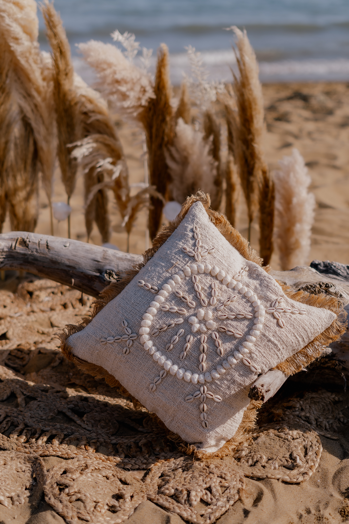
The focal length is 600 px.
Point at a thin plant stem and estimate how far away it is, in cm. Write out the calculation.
Location: (68, 219)
Edges: (68, 196), (69, 238)
Size in pixels = √((69 − 68)² + (238 − 196)²) = 42 px
Real size ≈ 13.7 cm
Depth = focal length × real size ÷ size in pixels = 600 × 13.7 ÷ 42 = 195.7 cm
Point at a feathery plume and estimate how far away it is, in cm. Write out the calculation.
Location: (247, 121)
Edges: (244, 32), (249, 239)
Size in pixels = √((249 − 244)² + (239 − 32)²) = 207 px
Real size ≈ 60.4 cm
Depth = focal length × real size ÷ size in pixels = 600 × 60.4 ÷ 207 = 175.1 cm
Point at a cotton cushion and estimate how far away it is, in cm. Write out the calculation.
Location: (198, 331)
Edges: (118, 380), (278, 285)
Size in pixels = √((278 − 118)² + (380 − 285)²) = 186 px
Real size ≈ 37.5 cm
Depth = focal length × real size ÷ size in pixels = 600 × 37.5 ÷ 186 = 121.0 cm
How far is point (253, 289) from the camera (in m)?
1.241
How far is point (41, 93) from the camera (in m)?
1.838
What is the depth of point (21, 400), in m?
1.350
